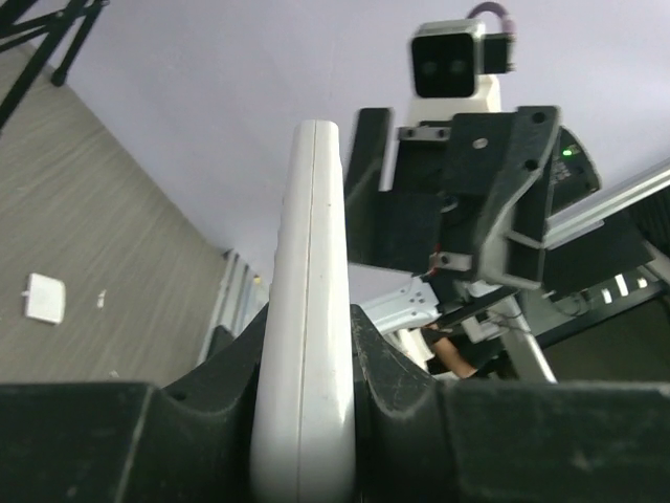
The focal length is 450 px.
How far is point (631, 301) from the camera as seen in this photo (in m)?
4.478

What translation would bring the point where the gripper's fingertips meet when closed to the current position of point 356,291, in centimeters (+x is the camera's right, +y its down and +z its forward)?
(5.1, 6.2, 75.6)

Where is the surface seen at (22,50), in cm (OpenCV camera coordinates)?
(-42.7, -27.4, 59.6)

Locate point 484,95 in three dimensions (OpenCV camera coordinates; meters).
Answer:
(0.095, -0.099, 0.291)

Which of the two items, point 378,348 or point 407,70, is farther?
point 407,70

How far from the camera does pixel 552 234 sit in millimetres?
854

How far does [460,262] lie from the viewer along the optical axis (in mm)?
273

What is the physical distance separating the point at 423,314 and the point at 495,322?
52.3 cm

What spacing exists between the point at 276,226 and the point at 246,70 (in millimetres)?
274

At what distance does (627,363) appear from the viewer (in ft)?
13.674

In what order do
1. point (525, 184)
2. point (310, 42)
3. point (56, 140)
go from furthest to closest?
point (310, 42) > point (56, 140) > point (525, 184)

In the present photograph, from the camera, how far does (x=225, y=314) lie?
720 mm

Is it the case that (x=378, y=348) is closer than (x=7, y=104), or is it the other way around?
(x=378, y=348)

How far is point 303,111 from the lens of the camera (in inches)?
28.66

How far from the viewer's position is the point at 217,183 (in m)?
0.779

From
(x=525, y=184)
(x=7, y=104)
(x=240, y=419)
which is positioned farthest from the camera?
(x=7, y=104)

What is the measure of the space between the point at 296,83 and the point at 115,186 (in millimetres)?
314

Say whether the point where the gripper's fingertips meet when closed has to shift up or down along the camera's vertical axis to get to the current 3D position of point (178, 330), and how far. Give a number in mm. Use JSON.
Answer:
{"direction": "down", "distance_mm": 87}

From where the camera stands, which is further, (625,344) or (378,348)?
(625,344)

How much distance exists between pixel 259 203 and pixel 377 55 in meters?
0.315

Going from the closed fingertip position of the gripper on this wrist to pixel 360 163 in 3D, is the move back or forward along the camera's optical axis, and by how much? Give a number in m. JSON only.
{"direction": "forward", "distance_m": 0.122}

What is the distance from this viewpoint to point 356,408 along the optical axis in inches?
3.20

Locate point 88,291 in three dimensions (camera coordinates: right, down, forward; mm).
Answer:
(-274, 45, 490)

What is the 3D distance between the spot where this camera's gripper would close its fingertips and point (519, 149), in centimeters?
15.7

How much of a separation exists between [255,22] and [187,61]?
0.388ft

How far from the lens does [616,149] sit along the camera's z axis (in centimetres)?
79.0

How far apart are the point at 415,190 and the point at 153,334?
40.0 cm
